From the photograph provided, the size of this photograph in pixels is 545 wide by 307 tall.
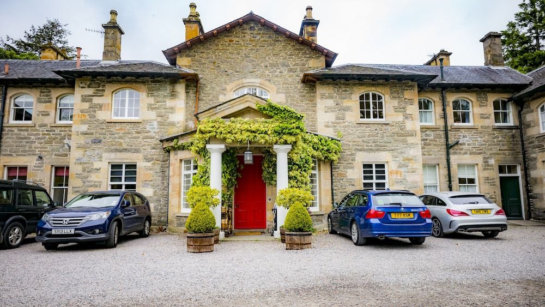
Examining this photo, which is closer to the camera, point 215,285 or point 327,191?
point 215,285

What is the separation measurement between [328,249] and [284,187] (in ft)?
8.35

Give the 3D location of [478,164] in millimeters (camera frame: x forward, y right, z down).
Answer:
(15266, 9365, 495)

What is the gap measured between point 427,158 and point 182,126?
425 inches

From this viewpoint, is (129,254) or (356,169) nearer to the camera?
(129,254)

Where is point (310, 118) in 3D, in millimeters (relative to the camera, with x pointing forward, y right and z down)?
(14188, 1621, -1472)

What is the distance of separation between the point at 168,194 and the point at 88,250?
450 cm

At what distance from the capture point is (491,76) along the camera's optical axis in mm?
16453

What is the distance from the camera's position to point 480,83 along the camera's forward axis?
50.2 ft

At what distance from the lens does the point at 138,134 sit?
13719mm

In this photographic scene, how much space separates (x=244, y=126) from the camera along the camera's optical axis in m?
10.4

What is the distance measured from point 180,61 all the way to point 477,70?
14.9 metres

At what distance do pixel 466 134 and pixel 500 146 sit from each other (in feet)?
5.57

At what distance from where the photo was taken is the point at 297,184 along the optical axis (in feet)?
37.1

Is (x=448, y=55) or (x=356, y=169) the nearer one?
(x=356, y=169)

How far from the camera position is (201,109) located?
46.2 feet

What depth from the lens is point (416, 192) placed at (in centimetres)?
1374

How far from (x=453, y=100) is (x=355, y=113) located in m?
5.22

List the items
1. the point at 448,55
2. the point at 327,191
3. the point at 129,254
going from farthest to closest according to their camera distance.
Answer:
the point at 448,55 → the point at 327,191 → the point at 129,254

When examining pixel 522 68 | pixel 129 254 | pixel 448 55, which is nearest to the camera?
pixel 129 254

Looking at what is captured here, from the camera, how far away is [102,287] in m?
5.43

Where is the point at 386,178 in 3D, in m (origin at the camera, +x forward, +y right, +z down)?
(14.01, 4.73, 1.02)

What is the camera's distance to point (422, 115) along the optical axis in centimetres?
1555
